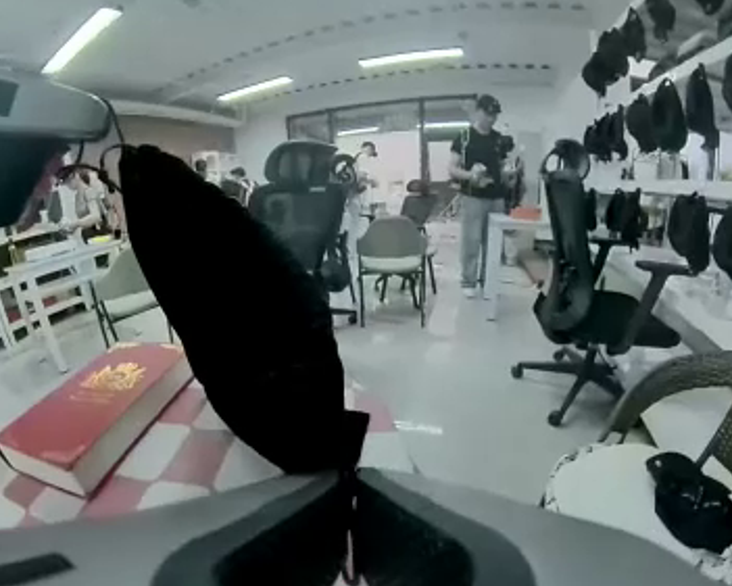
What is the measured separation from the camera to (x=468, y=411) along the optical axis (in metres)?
1.326

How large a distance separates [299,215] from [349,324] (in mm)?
1239

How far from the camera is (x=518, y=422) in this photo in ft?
4.016

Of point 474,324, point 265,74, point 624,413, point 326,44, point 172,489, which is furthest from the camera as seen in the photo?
point 265,74

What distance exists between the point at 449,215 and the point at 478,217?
2429 mm

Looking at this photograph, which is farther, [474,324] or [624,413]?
[474,324]

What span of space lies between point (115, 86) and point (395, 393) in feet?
17.310

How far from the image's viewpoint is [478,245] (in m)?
2.764

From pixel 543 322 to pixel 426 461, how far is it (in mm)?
777

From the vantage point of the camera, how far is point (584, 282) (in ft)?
3.491

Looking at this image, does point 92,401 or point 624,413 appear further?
point 624,413

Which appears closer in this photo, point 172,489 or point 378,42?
point 172,489

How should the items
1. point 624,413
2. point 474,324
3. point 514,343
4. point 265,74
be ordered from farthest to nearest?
point 265,74, point 474,324, point 514,343, point 624,413

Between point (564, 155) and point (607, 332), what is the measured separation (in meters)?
0.713

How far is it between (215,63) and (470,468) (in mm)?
5035

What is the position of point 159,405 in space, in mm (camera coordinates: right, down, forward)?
(-279, 149, 359)

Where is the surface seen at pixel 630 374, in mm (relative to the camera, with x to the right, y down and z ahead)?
(1247, 360, 1195)

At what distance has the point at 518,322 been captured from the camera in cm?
222.8

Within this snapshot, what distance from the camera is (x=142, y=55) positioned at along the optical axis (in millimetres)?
2709

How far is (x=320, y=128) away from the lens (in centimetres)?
468.5

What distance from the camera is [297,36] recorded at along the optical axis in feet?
10.231

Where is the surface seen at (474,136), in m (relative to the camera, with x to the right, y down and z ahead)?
(0.874, -1.269, 2.351)

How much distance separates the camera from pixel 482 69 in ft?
12.969
